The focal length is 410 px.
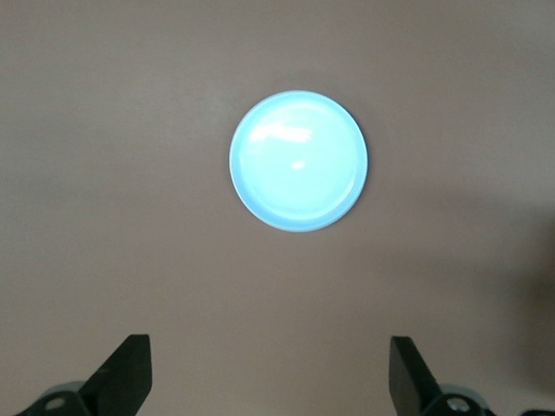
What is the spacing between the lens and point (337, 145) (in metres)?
0.540

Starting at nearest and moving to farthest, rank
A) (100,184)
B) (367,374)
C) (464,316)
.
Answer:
(464,316)
(367,374)
(100,184)

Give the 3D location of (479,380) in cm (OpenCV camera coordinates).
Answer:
(28.1, 24.1, 55.0)

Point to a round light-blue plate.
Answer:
(298, 160)

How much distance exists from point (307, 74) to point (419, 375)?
48.3 centimetres

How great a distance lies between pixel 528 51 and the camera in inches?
19.25

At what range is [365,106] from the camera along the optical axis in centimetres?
53.5

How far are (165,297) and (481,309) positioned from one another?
454mm

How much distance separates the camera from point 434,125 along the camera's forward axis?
0.521 meters

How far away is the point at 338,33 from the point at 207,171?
26.0cm

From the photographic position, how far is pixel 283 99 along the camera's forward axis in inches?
21.31

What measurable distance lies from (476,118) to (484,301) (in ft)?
0.800

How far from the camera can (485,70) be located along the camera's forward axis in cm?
50.1

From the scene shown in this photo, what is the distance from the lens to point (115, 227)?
24.61 inches

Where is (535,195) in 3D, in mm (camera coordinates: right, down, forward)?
(334, -16, 507)

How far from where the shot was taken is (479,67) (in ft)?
1.647

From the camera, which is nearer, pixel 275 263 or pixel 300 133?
pixel 300 133

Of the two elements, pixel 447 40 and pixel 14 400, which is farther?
pixel 14 400
